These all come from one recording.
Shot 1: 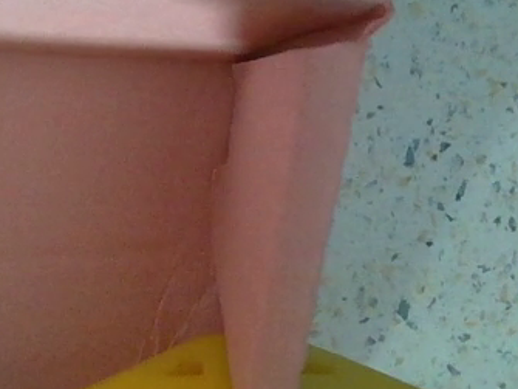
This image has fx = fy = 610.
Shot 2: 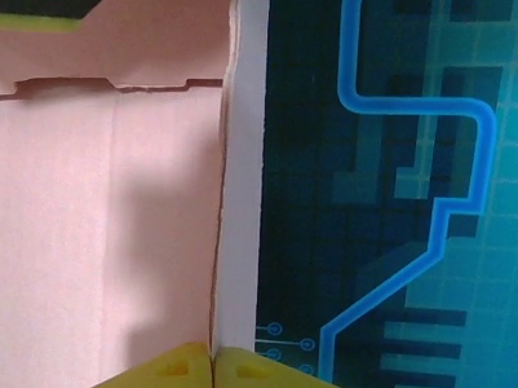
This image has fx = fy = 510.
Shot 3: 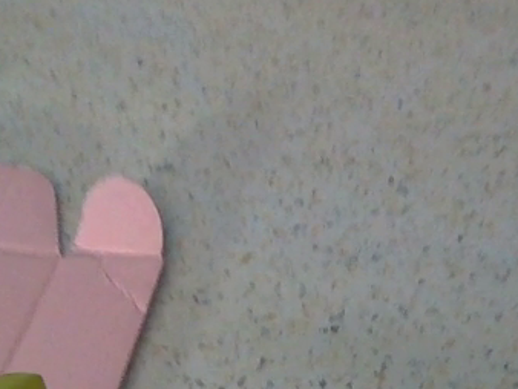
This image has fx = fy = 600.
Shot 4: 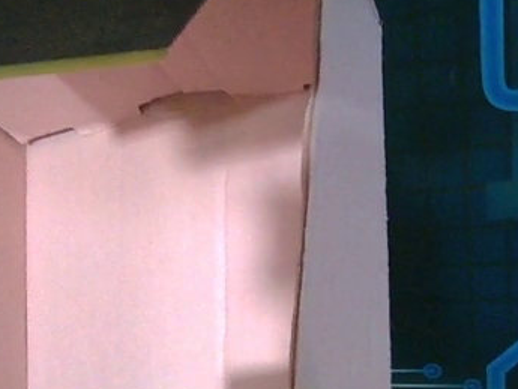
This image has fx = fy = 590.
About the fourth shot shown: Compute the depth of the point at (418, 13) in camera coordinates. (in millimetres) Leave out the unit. 480
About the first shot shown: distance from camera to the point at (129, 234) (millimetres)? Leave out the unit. 96
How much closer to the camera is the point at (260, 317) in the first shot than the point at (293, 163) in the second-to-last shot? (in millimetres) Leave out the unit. 199
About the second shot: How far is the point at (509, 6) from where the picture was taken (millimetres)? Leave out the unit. 473
